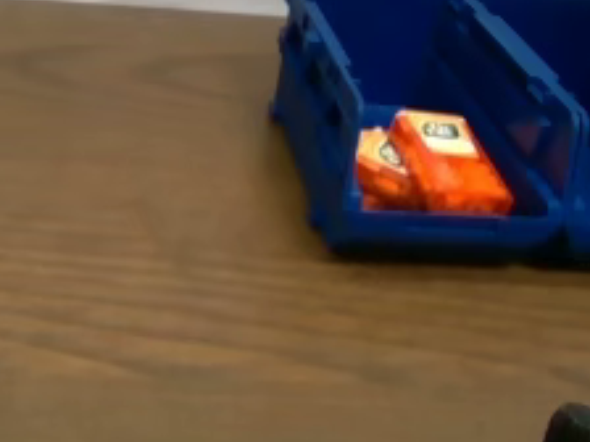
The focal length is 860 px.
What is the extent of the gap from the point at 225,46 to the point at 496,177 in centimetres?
22.9

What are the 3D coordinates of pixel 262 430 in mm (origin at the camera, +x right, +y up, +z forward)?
(-13, -75, 320)

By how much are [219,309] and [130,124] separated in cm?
14.7

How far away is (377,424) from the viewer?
1.105 ft

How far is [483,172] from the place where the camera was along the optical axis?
0.411 metres

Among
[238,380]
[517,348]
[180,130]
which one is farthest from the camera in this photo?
[180,130]

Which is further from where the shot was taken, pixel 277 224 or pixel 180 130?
pixel 180 130

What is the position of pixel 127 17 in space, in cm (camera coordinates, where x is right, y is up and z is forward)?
(-11.6, 14.3, 58.1)

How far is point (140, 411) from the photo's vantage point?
1.028ft

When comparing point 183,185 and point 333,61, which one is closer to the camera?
point 333,61

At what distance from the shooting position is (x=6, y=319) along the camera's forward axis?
33.2 centimetres

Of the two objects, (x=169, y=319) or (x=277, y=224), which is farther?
(x=277, y=224)

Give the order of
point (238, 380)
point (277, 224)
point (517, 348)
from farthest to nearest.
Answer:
point (277, 224)
point (517, 348)
point (238, 380)

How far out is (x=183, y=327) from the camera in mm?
353

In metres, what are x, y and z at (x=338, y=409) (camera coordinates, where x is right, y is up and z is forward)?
(0.014, -0.070, 0.338)

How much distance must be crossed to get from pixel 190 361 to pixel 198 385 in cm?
1.2

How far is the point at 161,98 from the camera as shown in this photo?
499 millimetres

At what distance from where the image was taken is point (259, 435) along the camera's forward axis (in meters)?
0.319

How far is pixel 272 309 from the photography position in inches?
14.72

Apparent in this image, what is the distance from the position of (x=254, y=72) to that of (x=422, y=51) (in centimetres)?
10.5

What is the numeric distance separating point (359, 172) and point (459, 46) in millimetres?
110

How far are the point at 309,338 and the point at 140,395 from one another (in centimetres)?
7.9

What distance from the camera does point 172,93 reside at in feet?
1.653
